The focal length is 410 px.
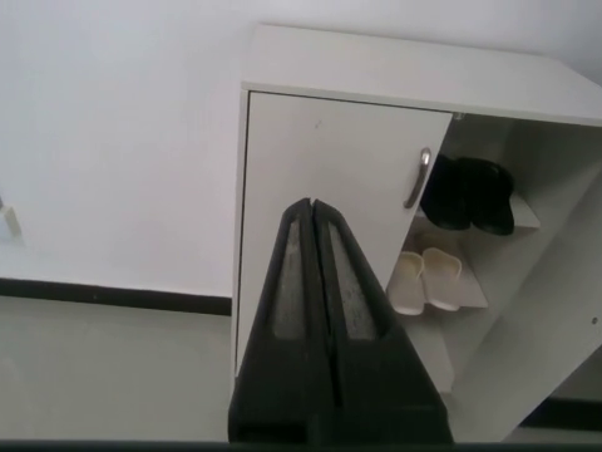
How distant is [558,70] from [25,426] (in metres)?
1.34

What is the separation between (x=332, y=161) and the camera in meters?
0.59

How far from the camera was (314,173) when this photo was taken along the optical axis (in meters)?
0.60

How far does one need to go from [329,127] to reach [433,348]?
75.2cm

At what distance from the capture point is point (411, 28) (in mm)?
775

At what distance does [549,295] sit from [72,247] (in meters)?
1.11

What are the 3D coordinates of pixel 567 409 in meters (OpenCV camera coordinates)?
(0.716, 0.496, 1.147)

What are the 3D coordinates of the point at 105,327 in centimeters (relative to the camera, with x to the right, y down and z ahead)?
(-56.6, 29.2, 116.2)

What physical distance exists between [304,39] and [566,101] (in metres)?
0.41

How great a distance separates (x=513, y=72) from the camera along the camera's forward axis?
2.271 feet

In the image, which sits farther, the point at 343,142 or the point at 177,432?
the point at 177,432

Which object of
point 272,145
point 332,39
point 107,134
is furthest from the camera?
point 107,134

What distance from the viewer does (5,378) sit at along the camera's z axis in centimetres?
101.7

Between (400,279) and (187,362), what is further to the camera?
(187,362)

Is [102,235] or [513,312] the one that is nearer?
[513,312]

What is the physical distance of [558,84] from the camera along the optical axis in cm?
66.4

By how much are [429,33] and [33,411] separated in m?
1.22

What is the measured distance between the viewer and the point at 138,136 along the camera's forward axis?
89.0cm

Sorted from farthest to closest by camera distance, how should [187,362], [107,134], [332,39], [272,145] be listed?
[187,362] > [107,134] > [332,39] > [272,145]

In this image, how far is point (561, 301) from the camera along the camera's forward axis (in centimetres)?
75.5

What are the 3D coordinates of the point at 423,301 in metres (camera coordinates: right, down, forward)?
(0.253, 0.159, 0.876)

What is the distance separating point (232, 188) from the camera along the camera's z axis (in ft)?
3.19

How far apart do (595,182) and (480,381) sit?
19.66 inches
